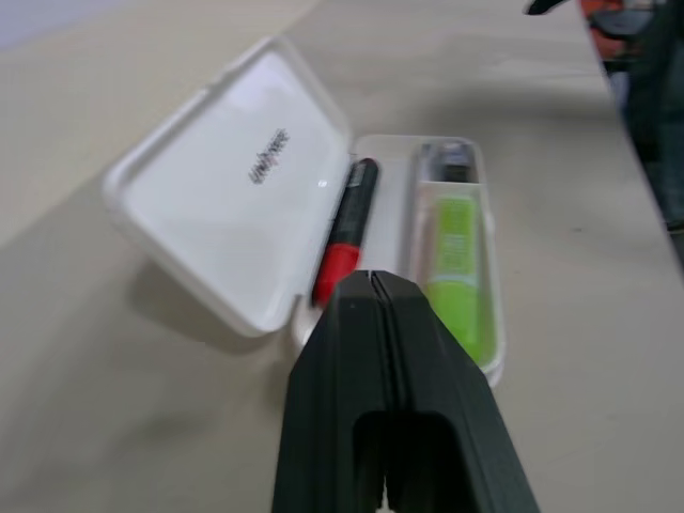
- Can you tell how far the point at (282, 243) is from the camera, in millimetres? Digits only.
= 205
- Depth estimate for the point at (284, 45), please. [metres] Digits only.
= 0.268
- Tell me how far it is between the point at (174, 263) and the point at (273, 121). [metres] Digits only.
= 0.118
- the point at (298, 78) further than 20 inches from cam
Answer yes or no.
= no
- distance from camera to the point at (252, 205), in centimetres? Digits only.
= 19.7
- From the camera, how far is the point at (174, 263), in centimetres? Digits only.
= 14.8
